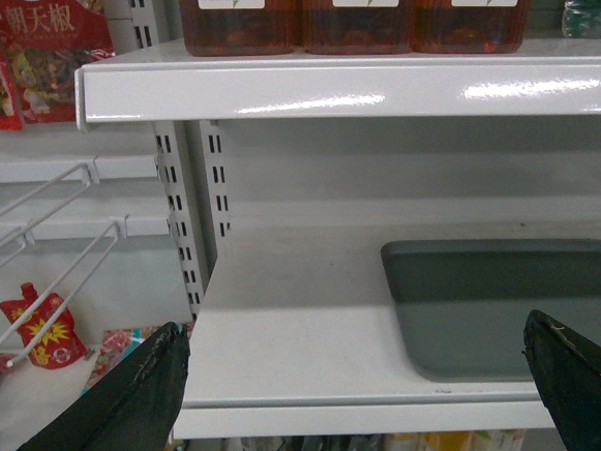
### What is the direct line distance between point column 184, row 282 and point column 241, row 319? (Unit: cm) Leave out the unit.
29.6

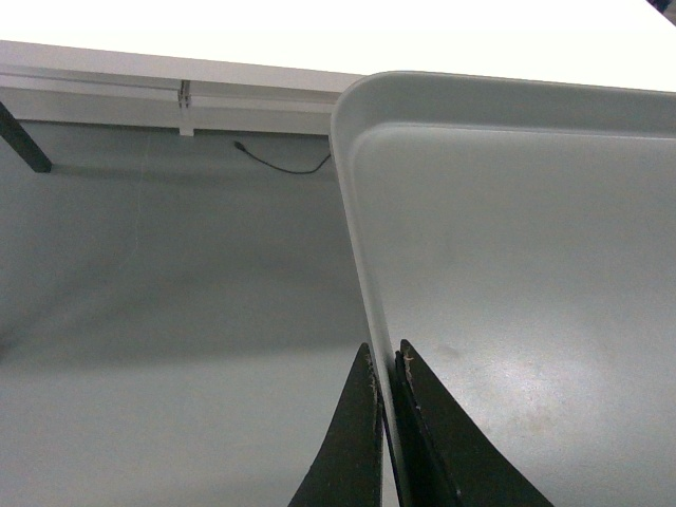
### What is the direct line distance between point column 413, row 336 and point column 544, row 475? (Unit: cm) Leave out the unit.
4.3

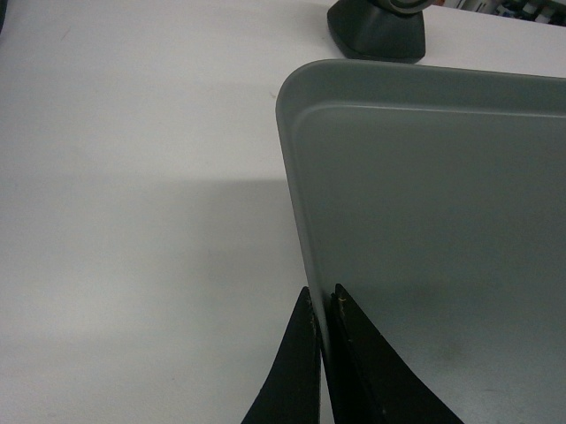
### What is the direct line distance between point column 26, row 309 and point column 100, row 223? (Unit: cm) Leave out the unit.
5.5

